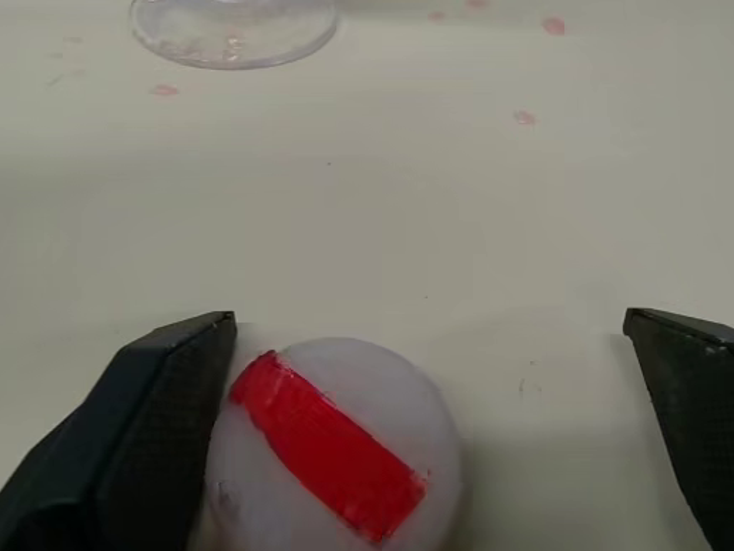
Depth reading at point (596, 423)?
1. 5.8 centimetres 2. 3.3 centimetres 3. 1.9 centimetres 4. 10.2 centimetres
4
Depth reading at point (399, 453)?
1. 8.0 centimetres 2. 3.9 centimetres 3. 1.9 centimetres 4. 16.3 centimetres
1
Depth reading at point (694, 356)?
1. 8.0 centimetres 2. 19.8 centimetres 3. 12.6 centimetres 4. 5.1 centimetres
1
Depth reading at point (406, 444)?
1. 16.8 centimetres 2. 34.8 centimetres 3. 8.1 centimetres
3
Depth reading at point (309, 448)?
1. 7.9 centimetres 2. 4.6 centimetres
1
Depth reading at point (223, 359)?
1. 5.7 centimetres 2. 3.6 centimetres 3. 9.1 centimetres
3
